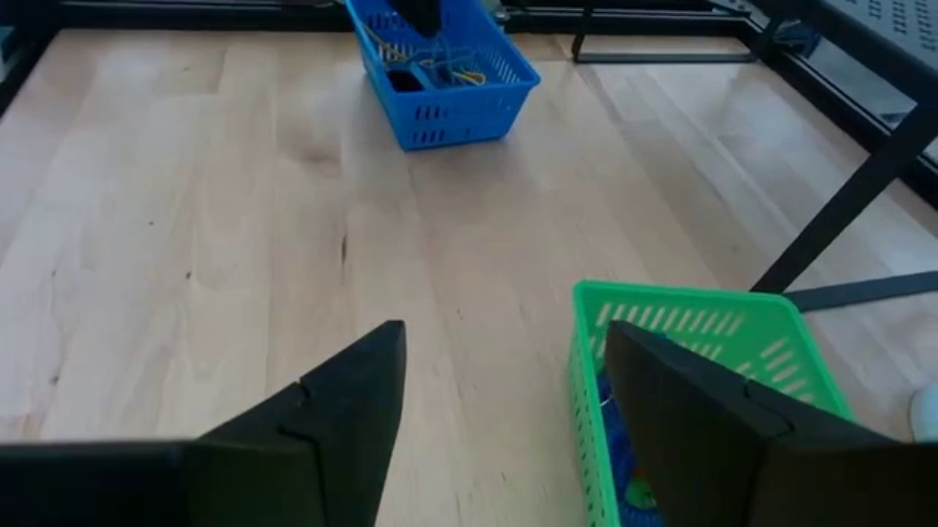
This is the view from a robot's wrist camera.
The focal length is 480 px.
Q1. What is the remaining forward travel for the fingers to reach the green basket at pixel <759, 325>? Tell me briefly.
A1. Around 11.7 cm to go.

Q2. The green basket at pixel <759, 325> is on the left or the right of the end effector? Tell me briefly.
A2. right

